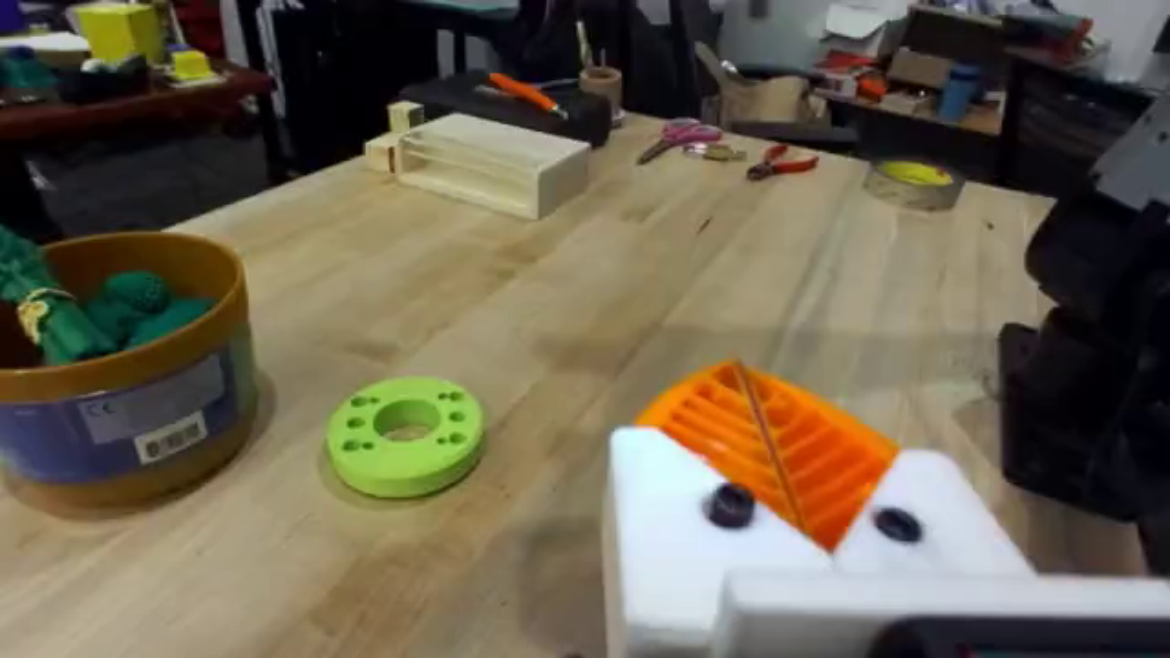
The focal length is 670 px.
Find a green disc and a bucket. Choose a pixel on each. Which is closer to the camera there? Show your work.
Green disc: at (404, 441), depth ≈ 39.4 cm
Bucket: at (128, 421), depth ≈ 31.1 cm
Comparison: 31.1 < 39.4
Closer: bucket
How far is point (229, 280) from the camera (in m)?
0.389
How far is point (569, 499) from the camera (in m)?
0.370
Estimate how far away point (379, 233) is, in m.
0.631
